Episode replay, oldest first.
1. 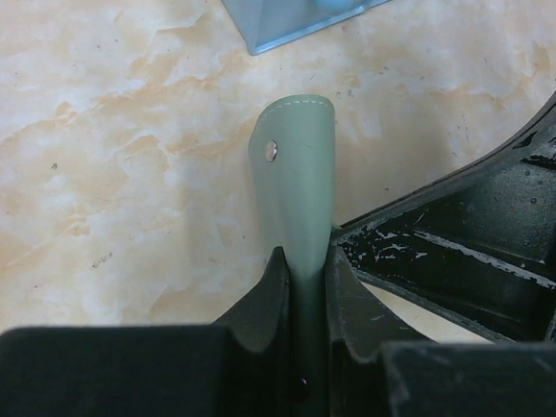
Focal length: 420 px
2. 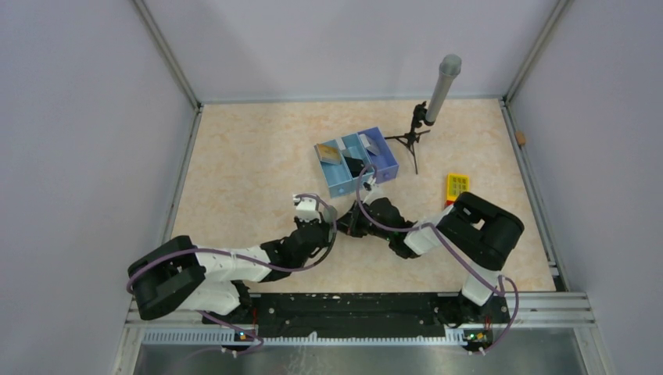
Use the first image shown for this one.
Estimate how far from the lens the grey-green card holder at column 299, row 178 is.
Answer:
12.3cm
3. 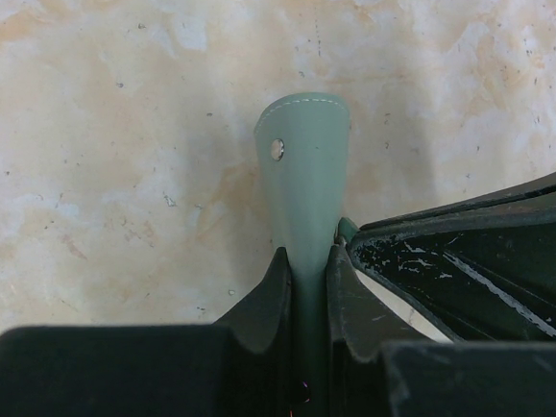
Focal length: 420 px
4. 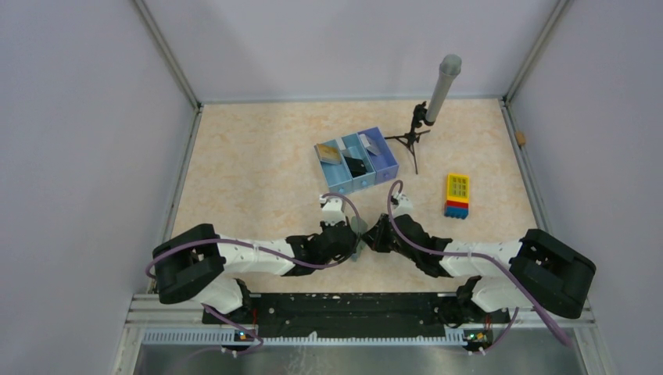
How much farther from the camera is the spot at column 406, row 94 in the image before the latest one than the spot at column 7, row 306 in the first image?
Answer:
4.2cm
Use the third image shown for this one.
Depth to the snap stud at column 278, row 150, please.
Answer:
12.7cm
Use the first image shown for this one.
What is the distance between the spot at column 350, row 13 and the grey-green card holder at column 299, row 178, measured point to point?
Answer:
14.1cm
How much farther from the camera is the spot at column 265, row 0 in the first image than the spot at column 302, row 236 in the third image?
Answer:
4.7cm
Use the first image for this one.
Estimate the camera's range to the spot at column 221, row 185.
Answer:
19.3cm
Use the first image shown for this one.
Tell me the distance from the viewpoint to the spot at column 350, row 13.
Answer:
22.1cm
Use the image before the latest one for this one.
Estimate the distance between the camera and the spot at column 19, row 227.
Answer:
15.8cm
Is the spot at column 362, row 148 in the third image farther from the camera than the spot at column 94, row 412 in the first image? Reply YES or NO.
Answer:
YES
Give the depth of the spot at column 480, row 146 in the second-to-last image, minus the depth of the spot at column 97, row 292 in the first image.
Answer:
5.1cm
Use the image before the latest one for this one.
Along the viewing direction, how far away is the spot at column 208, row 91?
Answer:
18.0cm
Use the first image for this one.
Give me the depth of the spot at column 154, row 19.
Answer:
20.3cm
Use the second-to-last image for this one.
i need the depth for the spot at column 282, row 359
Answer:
7.5cm
